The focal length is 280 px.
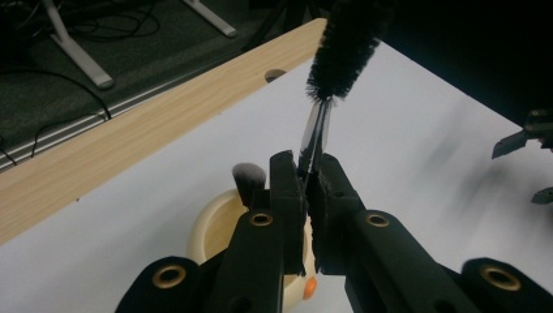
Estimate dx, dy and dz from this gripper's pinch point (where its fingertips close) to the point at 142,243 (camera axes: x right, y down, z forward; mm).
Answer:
(-147, 81, 176)

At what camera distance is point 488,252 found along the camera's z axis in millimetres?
358

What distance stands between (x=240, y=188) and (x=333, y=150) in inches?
8.70

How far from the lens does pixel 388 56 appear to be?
56.4cm

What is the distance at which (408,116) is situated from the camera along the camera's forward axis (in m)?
0.475

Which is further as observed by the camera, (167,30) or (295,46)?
(167,30)

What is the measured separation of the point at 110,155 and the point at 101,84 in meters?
1.023

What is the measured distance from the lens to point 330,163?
11.1 cm

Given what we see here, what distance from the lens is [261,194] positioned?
95 millimetres

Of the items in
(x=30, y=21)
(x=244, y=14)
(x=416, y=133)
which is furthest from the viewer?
(x=244, y=14)

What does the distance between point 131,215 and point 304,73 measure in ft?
1.132

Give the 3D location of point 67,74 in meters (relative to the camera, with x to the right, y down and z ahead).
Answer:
(-0.907, -0.354, 1.215)

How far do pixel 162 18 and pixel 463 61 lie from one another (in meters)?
1.500

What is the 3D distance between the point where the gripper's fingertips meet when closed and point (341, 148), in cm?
30.8

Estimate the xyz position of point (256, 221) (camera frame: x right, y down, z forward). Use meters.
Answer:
(-0.005, 0.017, 0.075)

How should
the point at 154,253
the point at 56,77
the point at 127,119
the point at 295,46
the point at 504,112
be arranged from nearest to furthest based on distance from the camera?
the point at 154,253
the point at 127,119
the point at 295,46
the point at 504,112
the point at 56,77

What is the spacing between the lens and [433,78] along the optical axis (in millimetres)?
549

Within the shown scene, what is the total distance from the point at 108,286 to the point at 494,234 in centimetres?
46.4

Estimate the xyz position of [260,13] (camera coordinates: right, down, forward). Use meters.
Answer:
(-0.103, -0.890, 1.755)

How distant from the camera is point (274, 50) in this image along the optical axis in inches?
21.35

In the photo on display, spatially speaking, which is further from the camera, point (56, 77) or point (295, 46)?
point (56, 77)

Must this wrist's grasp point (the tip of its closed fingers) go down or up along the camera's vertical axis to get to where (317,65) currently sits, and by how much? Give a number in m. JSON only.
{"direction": "up", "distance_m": 0.034}

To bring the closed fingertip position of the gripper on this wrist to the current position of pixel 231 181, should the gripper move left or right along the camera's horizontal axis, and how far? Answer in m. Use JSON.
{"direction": "left", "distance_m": 0.065}

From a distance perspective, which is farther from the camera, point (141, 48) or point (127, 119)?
point (141, 48)

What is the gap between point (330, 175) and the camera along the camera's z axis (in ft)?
0.311

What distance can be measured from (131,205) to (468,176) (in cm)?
46.5

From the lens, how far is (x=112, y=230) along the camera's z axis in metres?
0.291
